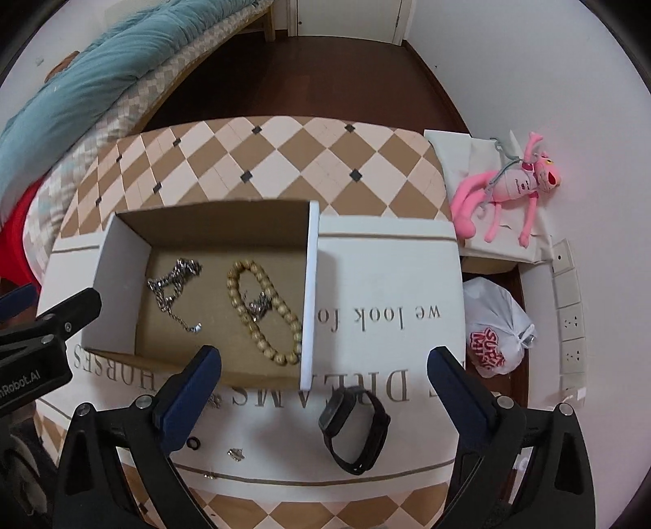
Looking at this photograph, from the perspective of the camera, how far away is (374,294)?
21.7 cm

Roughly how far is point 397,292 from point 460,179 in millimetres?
549

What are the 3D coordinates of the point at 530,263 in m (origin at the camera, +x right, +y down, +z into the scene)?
(0.631, -0.039, 0.572)

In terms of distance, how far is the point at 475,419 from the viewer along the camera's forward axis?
0.203ft

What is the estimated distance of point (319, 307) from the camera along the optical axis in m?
0.211

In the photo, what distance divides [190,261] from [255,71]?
149.3cm

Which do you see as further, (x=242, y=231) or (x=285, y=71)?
(x=285, y=71)

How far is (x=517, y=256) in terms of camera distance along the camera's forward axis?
517mm

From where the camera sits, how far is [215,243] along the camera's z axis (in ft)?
0.704

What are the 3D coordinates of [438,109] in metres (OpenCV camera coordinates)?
(0.622, -0.899, 1.026)

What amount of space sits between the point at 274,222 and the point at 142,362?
15.3 cm

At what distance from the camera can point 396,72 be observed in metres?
1.140

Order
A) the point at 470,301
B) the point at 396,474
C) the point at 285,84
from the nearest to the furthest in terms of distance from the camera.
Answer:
the point at 396,474 → the point at 470,301 → the point at 285,84

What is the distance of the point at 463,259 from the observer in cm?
57.3

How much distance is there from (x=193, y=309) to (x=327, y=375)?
5.17 inches

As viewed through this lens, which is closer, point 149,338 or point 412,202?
point 149,338

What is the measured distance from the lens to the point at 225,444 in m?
0.168

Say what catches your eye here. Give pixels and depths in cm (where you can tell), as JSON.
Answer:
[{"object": "pink plush toy", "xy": [509, 183], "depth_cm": 50.8}, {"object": "black smartwatch", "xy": [356, 431], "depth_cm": 17.8}, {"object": "tan bead bracelet", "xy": [261, 313]}, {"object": "white plastic bag", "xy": [494, 326], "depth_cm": 50.0}, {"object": "small charm", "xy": [236, 454], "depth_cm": 16.6}, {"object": "white printed mat", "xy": [387, 277], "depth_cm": 22.3}]
